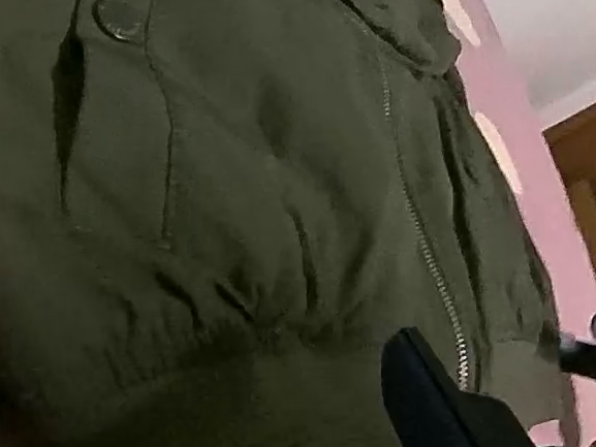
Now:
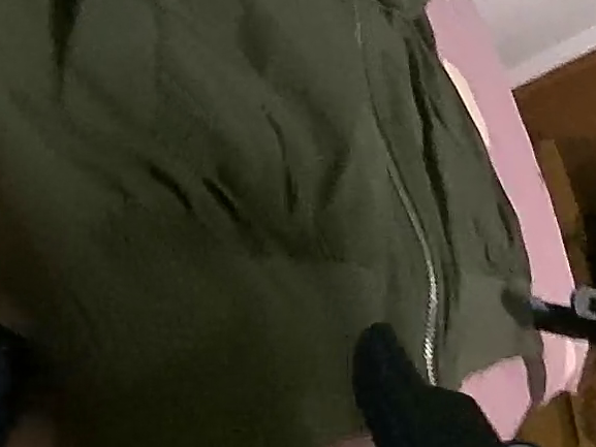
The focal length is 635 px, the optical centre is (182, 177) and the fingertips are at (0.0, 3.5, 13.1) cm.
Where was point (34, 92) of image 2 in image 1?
[35, 196]
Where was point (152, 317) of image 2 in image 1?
[159, 429]
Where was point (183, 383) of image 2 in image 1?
out of view
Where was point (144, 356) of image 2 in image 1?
out of view
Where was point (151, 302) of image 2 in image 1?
[157, 414]
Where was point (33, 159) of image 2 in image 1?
[33, 273]
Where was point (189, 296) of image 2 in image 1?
[198, 406]
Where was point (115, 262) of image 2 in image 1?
[119, 381]
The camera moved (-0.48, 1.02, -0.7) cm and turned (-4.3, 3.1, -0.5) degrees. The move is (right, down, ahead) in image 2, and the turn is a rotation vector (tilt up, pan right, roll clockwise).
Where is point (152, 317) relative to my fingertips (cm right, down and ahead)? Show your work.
Same point in image 1: (159, 429)
Lens distortion: too large to triangulate
Estimated depth ≈ 12.6 cm
Right of the camera = (x - centre x) × depth / focal length = (152 - 182) × 12.6 / 635 = -0.6 cm
Down from the camera = (y - centre y) × depth / focal length = (317 - 177) × 12.6 / 635 = 2.8 cm
From the fingertips = (right, down, depth) - fingertips = (-0.6, 2.8, 12.6) - (0.0, 3.5, 13.1) = (-0.6, -0.7, -0.5) cm
If I closed now, would that point be between the fingertips? yes
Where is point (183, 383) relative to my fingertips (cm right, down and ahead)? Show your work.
Same point in image 1: out of view, so can't triangulate
Estimated depth ≈ 12.6 cm
Right of the camera = (x - centre x) × depth / focal length = (183 - 182) × 12.6 / 635 = 0.0 cm
Down from the camera = (y - centre y) × depth / focal length = (383 - 177) × 12.6 / 635 = 4.1 cm
From the fingertips = (right, down, depth) - fingertips = (0.0, 4.1, 12.6) - (0.0, 3.5, 13.1) = (0.0, 0.6, -0.5) cm
If I closed now, would that point be between the fingertips? yes
